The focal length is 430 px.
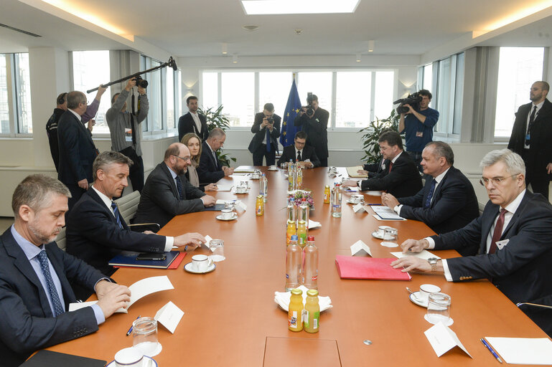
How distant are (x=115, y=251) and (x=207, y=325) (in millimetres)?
1298

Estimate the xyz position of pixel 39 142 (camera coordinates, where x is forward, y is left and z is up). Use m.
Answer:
(6.75, 3.75, 0.66)

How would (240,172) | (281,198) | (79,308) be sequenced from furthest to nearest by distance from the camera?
(240,172)
(281,198)
(79,308)

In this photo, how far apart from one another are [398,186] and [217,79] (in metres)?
7.21

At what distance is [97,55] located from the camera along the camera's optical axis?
24.5 ft

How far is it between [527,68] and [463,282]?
6838 mm

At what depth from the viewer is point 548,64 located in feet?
23.5

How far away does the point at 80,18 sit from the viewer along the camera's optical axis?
5.36 metres

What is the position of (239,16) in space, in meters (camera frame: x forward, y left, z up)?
(5.71, 0.49, 2.24)

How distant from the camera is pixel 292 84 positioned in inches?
366

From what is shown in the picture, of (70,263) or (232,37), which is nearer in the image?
(70,263)

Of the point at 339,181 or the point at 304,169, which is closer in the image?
the point at 339,181

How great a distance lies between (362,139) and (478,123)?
3147mm

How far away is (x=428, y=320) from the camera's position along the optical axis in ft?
5.32

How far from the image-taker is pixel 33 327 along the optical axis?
4.63ft

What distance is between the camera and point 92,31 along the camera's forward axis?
5.61 metres

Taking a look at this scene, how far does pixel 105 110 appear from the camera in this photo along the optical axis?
7.78 metres

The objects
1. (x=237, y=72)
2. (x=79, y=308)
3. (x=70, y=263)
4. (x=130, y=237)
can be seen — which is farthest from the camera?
(x=237, y=72)

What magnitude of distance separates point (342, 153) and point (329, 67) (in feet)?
6.60

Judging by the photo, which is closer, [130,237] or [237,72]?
[130,237]

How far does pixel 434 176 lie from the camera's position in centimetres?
347

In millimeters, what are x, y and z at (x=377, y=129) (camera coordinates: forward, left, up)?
(9023, -2149, 1151)

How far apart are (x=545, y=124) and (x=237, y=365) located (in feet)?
19.0
